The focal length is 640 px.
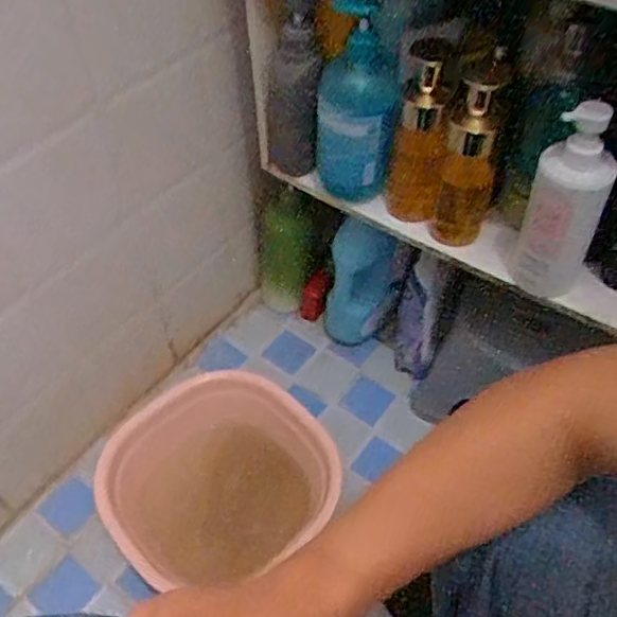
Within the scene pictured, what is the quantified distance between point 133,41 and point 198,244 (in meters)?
0.343

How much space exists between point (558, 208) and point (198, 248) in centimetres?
58.2

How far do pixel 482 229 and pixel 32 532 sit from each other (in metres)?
0.705

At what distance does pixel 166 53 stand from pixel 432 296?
445 mm

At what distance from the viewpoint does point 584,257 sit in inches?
26.54

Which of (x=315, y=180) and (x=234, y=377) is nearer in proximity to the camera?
(x=315, y=180)

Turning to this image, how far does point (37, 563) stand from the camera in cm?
83.4

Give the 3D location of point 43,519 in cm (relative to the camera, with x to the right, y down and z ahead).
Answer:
(-36.7, 29.4, 88.5)

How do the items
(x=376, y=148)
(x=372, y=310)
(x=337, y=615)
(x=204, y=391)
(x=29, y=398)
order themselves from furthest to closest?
(x=372, y=310) → (x=204, y=391) → (x=29, y=398) → (x=376, y=148) → (x=337, y=615)

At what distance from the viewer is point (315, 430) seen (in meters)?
0.874

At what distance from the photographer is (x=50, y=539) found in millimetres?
846

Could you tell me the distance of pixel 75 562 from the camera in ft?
2.750

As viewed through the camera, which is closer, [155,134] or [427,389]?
[155,134]

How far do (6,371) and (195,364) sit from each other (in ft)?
1.149

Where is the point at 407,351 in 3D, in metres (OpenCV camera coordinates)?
(0.160, 0.069, 1.028)

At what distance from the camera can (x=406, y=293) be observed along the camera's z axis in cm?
100.2

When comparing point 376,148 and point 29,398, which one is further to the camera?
point 29,398

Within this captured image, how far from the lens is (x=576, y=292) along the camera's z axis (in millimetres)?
669

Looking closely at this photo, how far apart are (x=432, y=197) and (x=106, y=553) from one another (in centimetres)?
63.4

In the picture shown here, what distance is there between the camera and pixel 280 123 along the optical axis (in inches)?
30.09

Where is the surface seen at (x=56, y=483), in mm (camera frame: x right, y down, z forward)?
(-352, 245, 891)

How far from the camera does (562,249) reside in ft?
2.188

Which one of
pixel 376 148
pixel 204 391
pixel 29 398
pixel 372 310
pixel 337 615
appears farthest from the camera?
pixel 372 310
